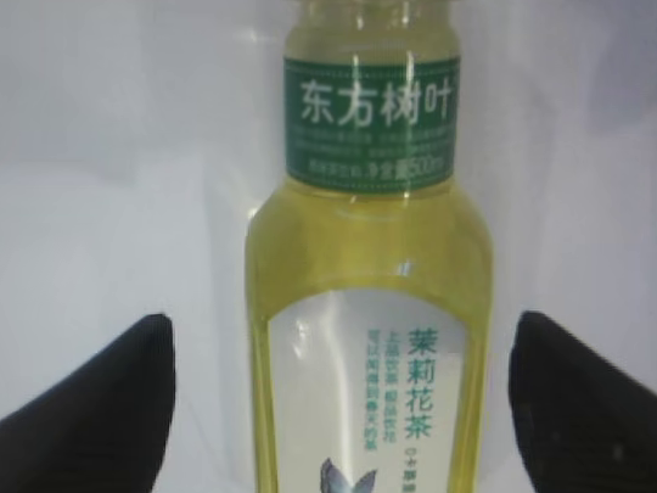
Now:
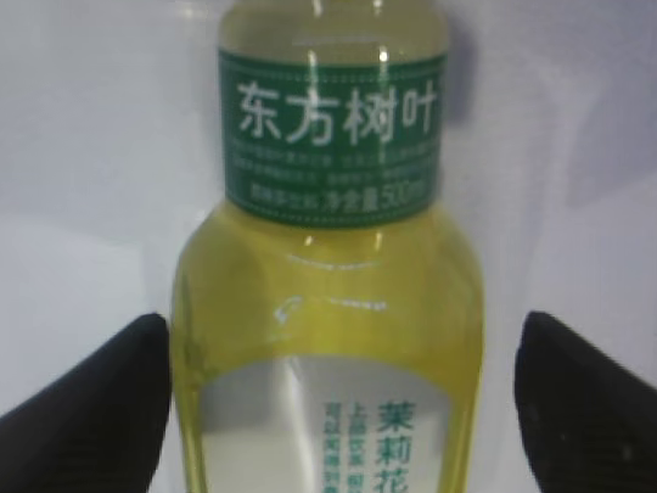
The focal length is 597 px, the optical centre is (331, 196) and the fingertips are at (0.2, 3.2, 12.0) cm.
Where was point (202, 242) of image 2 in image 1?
[270, 207]
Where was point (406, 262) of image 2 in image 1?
[430, 219]
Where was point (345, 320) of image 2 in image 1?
[383, 262]
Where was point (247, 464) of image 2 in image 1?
[304, 381]
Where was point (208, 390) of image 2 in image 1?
[275, 318]
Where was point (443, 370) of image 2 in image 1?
[459, 307]
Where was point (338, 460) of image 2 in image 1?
[378, 378]
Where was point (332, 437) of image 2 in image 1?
[373, 358]
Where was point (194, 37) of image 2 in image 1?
[262, 57]
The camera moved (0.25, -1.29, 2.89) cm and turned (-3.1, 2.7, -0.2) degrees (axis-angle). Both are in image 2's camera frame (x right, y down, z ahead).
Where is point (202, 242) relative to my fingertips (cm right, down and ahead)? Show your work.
Match in image 1: (270, 207)
Lens distortion: small
Corrected for the turn = (270, 207) rotated by (3.1, -2.7, 0.2) degrees = (241, 174)
Disparity in y = 174 − 242 = -68 px
Pixels from centre = 174 − 196 = -22 px
Depth = (focal length × move down − pixels from centre × move ahead) ÷ disparity = (597 × (-1.29) − (-22) × 2.89) ÷ (-68) = (-770.13 − (-63.58)) ÷ (-68) = -706.55 ÷ (-68) = 10.4 cm
Right of the camera = (x − centre x) × depth ÷ focal length = (202 − 331) × 10.4 ÷ 597 = -2.2 cm
Down from the camera = (y − centre y) × depth ÷ focal length = (242 − 196) × 10.4 ÷ 597 = 0.8 cm
Offset = (right, down, depth) − fingertips = (-2.2, 0.8, 10.4) − (0.2, 3.2, 12.0) = (-2.4, -2.4, -1.6) cm
Is that point where the fingertips would close? no
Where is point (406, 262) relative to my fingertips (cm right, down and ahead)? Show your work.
Match in image 1: (430, 219)
Lens distortion: small
Corrected for the turn = (430, 219) rotated by (3.1, -2.7, 0.2) degrees = (401, 187)
Disparity in y = 187 − 262 = -75 px
Pixels from centre = 187 − 196 = -9 px
Depth = (focal length × move down − pixels from centre × move ahead) ÷ disparity = (597 × (-1.29) − (-9) × 2.89) ÷ (-75) = (-770.13 − (-26.01)) ÷ (-75) = -744.12 ÷ (-75) = 9.9 cm
Right of the camera = (x − centre x) × depth ÷ focal length = (406 − 331) × 9.9 ÷ 597 = 1.2 cm
Down from the camera = (y − centre y) × depth ÷ focal length = (262 − 196) × 9.9 ÷ 597 = 1.1 cm
Offset = (right, down, depth) − fingertips = (1.2, 1.1, 9.9) − (0.2, 3.2, 12.0) = (1.0, -2.1, -2.1) cm
Is that point where the fingertips would close? no
